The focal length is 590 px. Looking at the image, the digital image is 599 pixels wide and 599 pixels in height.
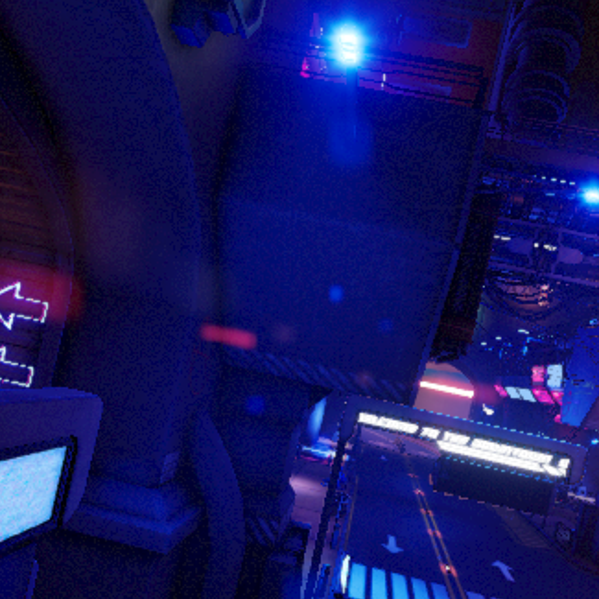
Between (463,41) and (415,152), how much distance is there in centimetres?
7226

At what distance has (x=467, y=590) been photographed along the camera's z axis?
23.1 meters

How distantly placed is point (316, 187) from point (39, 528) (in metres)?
9.50

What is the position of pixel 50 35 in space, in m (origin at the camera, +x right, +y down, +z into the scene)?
(-3.60, -3.78, 9.28)

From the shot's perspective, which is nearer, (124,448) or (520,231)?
(124,448)

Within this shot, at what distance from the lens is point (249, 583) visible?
1440 cm

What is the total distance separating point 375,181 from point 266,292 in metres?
3.52

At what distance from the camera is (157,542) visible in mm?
11244

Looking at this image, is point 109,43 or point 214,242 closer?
point 109,43

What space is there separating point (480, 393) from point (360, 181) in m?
56.1

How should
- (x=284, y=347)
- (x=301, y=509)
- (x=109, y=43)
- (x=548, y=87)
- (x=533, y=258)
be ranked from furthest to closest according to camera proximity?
(x=548, y=87) → (x=301, y=509) → (x=533, y=258) → (x=284, y=347) → (x=109, y=43)

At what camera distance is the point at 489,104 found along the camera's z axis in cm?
7259

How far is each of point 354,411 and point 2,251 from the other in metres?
8.29

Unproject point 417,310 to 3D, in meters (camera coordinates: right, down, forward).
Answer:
(2.62, 0.30, 12.86)

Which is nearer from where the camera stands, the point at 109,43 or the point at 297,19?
the point at 109,43

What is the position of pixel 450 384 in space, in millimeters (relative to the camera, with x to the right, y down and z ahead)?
(20253, 11544, 76666)

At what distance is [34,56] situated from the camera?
9812mm

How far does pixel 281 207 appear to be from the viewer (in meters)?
12.2

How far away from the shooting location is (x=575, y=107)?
237ft

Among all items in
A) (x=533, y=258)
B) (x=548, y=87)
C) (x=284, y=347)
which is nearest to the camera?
(x=284, y=347)

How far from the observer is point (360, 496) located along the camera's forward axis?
37.1 metres

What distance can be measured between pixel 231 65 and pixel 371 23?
257 feet

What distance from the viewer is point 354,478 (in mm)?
42165
